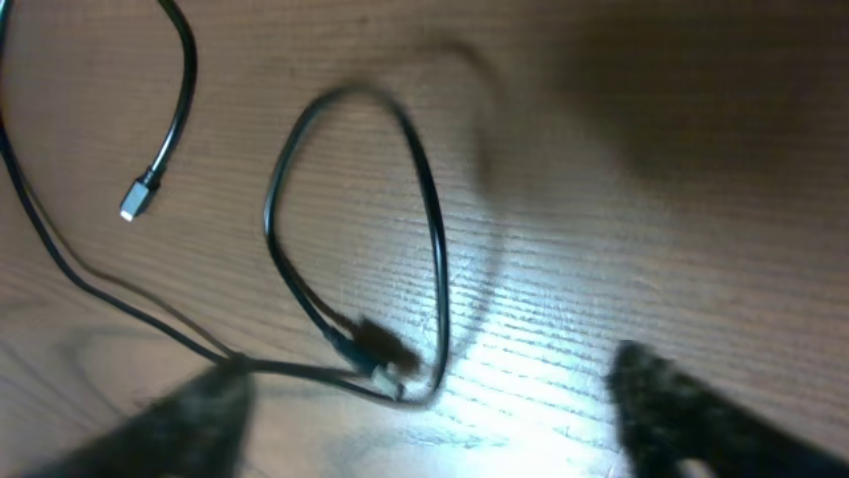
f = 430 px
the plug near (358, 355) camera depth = 8 in.
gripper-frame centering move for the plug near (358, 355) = 1 in left, 2 in down.
